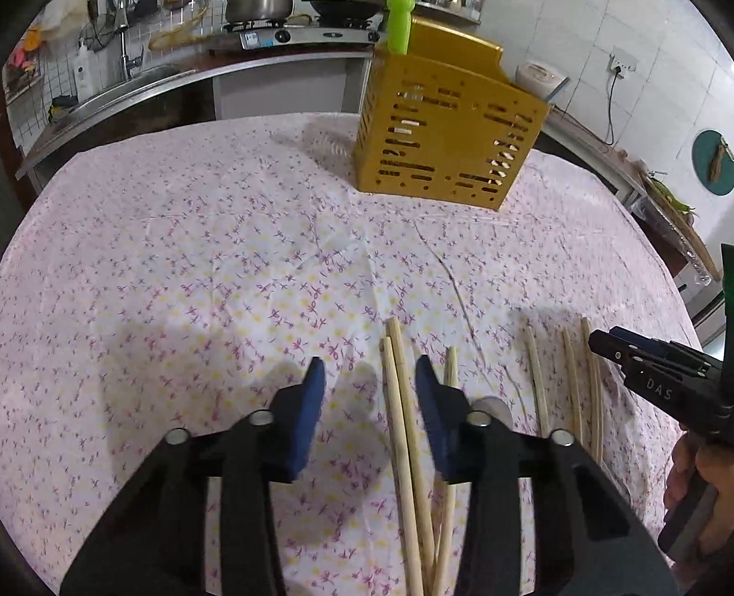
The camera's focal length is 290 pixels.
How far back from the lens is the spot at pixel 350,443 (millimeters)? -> ~134 mm
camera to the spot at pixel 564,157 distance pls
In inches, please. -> ~32.3 in
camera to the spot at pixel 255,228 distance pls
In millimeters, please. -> ~199 mm
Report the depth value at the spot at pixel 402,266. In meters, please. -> ~0.203 m
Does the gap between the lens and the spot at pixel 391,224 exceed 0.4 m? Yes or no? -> No
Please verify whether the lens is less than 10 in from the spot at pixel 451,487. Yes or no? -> Yes
